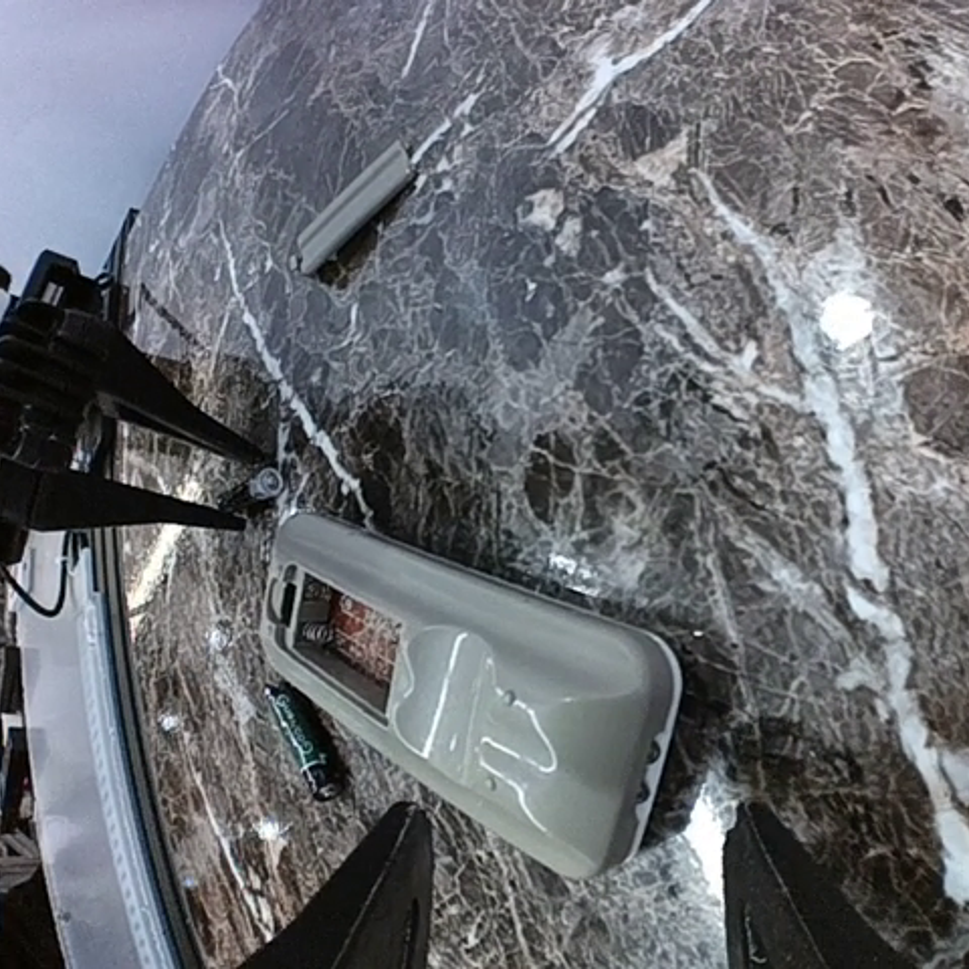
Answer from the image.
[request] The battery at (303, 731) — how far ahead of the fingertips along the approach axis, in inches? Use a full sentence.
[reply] Depth-wise, along the approach, the battery at (303, 731) lies in front of the fingers by 3.0 inches.
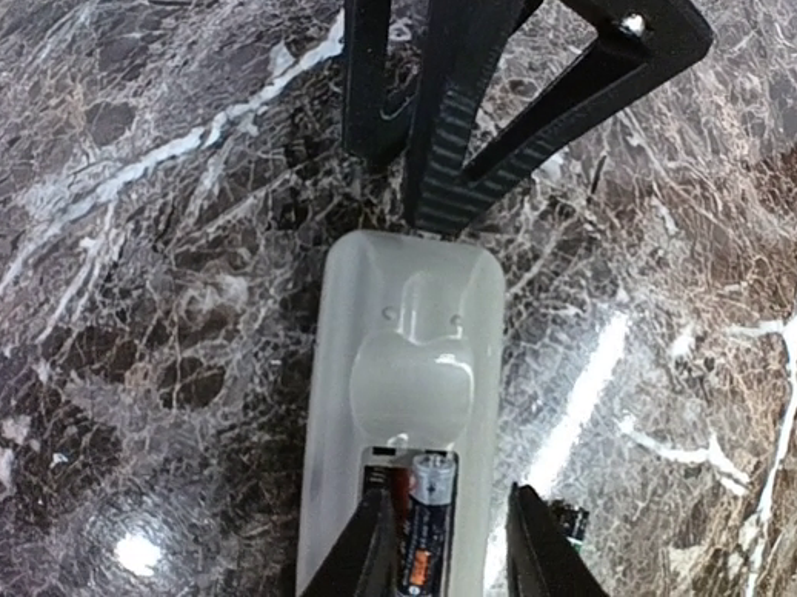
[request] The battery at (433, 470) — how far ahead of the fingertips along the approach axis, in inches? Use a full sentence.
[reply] Depth-wise, along the approach, the battery at (433, 470) lies in front of the fingers by 0.8 inches.
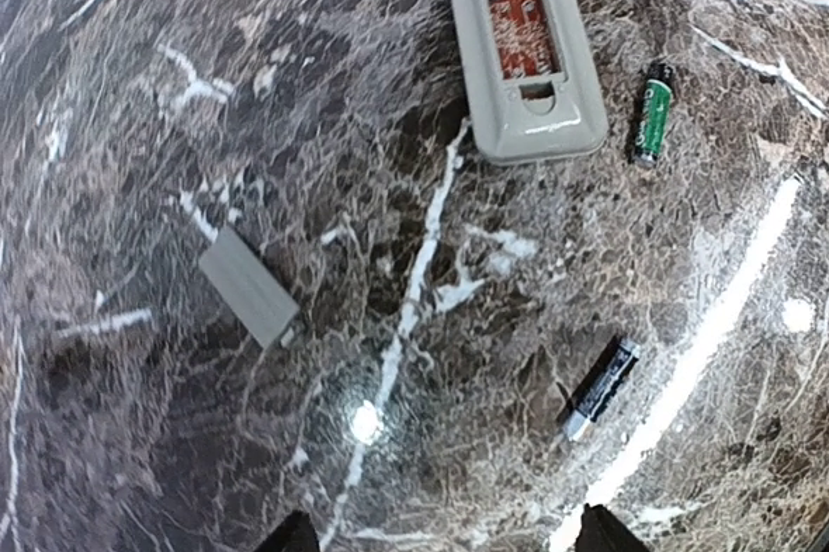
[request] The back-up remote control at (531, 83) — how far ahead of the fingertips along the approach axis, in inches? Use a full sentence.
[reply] Depth-wise, along the approach, the back-up remote control at (531, 83) lies in front of the fingers by 4.3 inches.
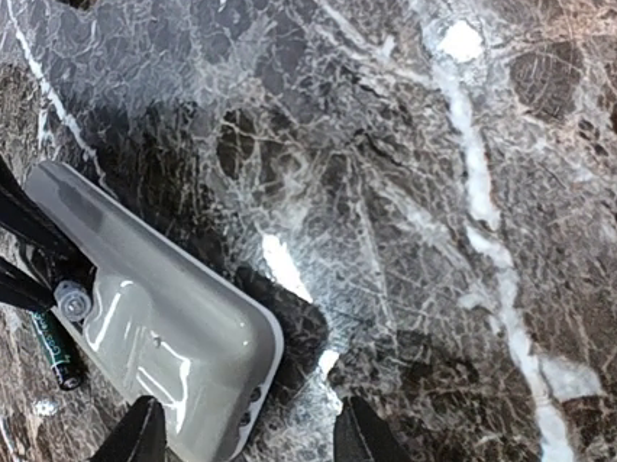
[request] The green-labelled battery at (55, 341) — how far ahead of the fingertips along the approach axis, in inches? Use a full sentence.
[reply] Depth-wise, along the approach, the green-labelled battery at (55, 341) lies in front of the fingers by 2.8 inches.
